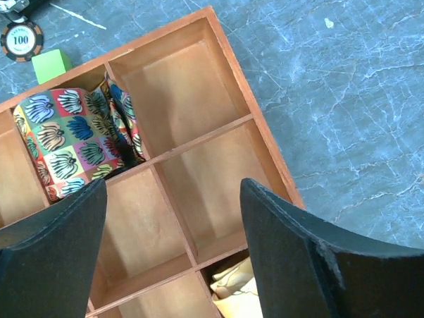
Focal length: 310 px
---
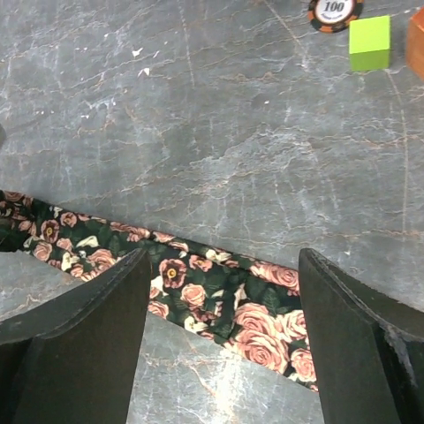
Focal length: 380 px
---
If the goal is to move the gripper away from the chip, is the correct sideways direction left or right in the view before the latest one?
right
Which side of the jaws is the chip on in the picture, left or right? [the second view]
right
